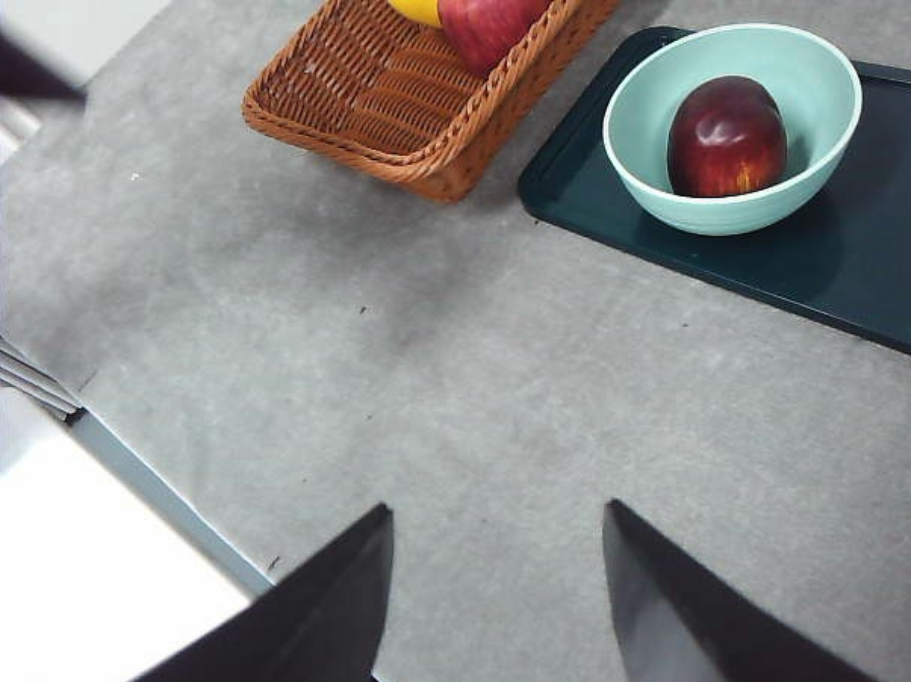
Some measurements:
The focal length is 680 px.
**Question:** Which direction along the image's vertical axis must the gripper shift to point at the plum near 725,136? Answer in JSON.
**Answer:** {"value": "up"}

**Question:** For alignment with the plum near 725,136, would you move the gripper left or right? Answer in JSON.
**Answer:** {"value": "right"}

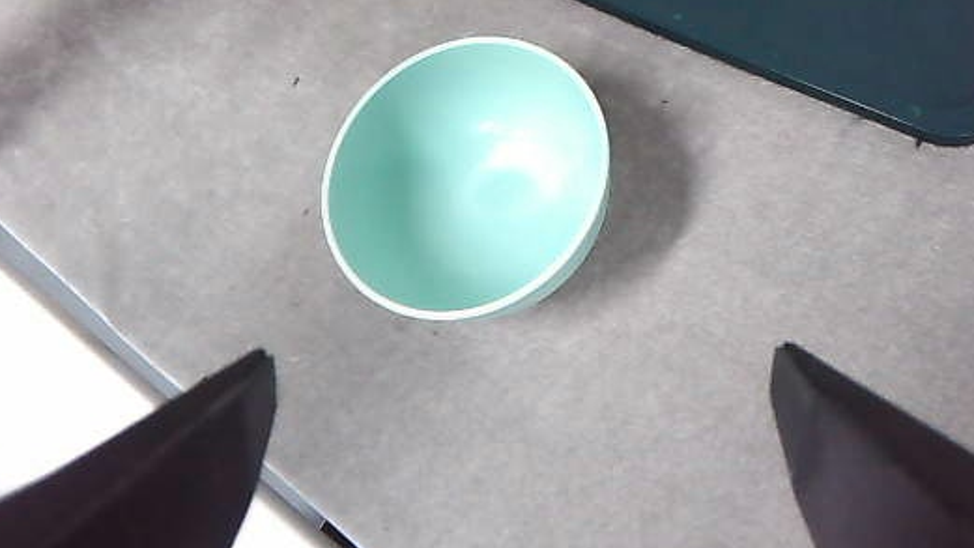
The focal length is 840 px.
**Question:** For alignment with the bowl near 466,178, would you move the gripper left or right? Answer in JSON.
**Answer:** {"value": "left"}

